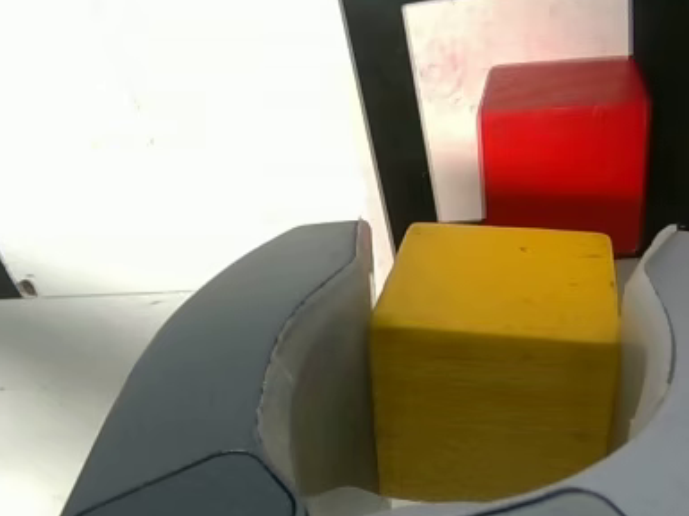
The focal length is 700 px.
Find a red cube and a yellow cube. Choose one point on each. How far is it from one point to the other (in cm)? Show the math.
Red cube: pixel (562, 126), depth ≈ 16.6 cm
Yellow cube: pixel (514, 409), depth ≈ 11.6 cm
Gap in the image plane ≈ 6.3 cm
Depth gap = 16.6 − 11.6 = 5.0 cm
Distance = √(gap in the image plane² + depth gap²) = √(6.3² + 5.0²) = 8.0 cm
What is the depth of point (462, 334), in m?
0.11
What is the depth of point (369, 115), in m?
0.22
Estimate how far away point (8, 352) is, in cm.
32.4
